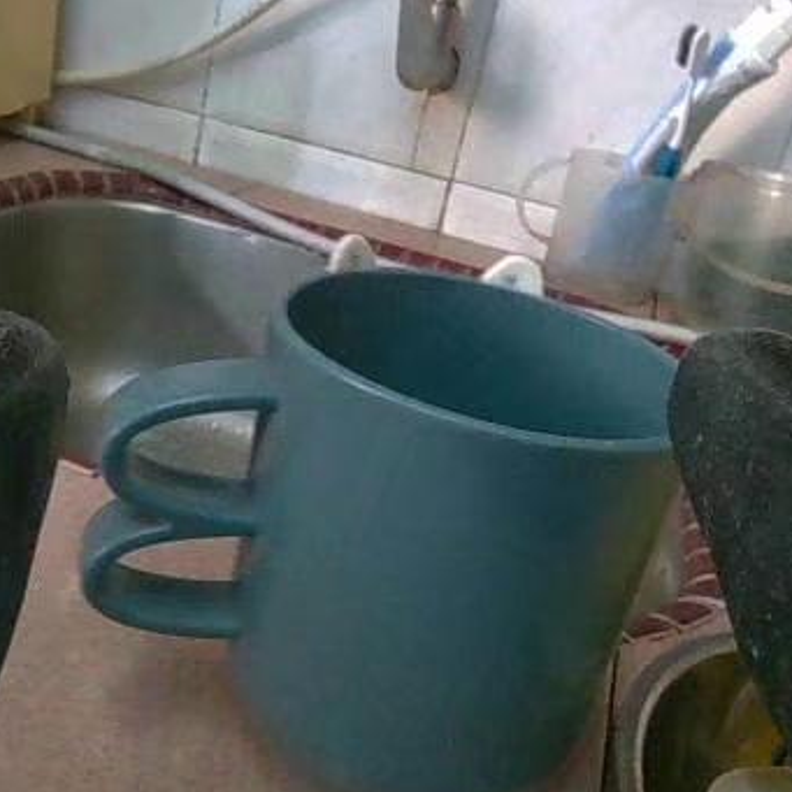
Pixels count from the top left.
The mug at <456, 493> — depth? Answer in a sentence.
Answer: I'd estimate 15.1 cm.
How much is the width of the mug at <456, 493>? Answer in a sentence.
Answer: It's about 10.0 cm across.
